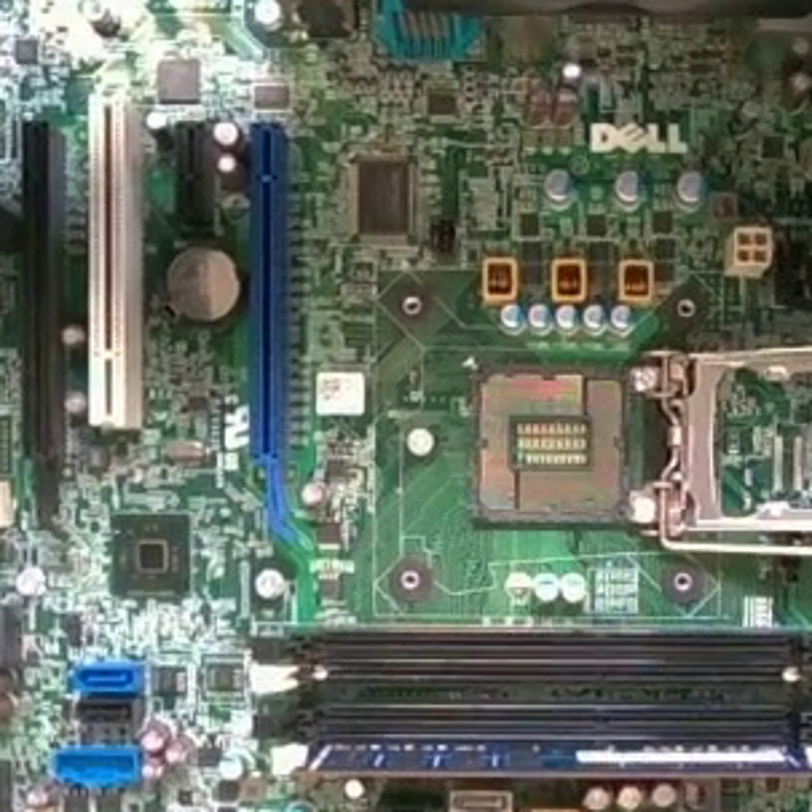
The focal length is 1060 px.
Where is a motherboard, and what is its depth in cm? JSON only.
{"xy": [352, 298], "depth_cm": 29.2}
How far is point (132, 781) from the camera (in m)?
0.29
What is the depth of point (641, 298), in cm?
28.5
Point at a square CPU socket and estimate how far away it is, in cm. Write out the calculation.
Position in the image: (548, 424)
Edge pixels: (550, 376), (550, 523)
Apparent size = 523 - 376 = 147 px
Actual size ≈ 4.0 cm
Distance from the camera = focal length · actual size / apparent size = 1060 · 4.0 / 147 = 28.8 cm
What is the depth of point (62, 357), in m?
0.28
